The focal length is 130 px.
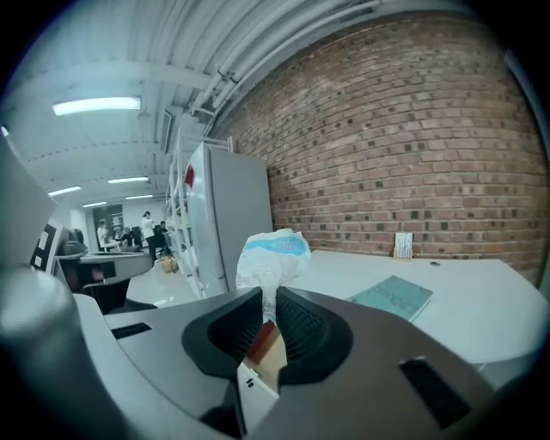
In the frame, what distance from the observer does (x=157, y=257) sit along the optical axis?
331.5cm

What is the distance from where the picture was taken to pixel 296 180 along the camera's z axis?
3.091ft

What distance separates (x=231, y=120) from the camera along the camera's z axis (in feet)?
4.68

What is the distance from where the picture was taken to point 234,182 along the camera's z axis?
0.83 metres

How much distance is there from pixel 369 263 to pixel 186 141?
1.74 metres

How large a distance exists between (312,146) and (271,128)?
0.48m

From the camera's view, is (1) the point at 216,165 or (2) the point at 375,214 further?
(1) the point at 216,165

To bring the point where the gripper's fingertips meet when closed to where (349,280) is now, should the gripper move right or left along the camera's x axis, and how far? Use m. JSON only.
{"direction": "right", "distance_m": 0.334}

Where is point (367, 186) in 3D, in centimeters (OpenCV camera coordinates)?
(54.1, -21.3, 62.4)

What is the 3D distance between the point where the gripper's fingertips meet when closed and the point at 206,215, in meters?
0.72

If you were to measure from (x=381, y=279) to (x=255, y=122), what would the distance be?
5.237 feet

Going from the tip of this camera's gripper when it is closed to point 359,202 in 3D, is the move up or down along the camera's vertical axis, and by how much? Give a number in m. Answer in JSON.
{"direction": "up", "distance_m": 0.177}

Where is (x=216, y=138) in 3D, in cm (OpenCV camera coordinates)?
(-90.2, -136.8, 177.7)

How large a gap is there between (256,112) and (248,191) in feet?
3.11

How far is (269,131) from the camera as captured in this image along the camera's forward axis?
1037mm

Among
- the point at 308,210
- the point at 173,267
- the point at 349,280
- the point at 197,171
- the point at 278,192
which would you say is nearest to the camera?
the point at 349,280

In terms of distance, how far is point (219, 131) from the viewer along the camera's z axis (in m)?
1.67

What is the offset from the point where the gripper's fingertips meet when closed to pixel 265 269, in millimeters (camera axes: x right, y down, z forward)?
(2, -12, 4)

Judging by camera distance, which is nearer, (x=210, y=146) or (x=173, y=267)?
(x=210, y=146)

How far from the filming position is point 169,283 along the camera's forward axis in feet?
6.30

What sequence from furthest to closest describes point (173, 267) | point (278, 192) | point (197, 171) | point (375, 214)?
point (173, 267), point (278, 192), point (197, 171), point (375, 214)

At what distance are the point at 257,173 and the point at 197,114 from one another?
148.8cm

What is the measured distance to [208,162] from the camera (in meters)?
0.69

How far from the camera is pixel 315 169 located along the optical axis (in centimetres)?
82.4

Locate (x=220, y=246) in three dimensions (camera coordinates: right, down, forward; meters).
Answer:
(-0.317, 0.140, 0.759)

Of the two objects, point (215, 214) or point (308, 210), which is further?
point (308, 210)

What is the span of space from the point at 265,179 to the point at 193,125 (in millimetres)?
1683
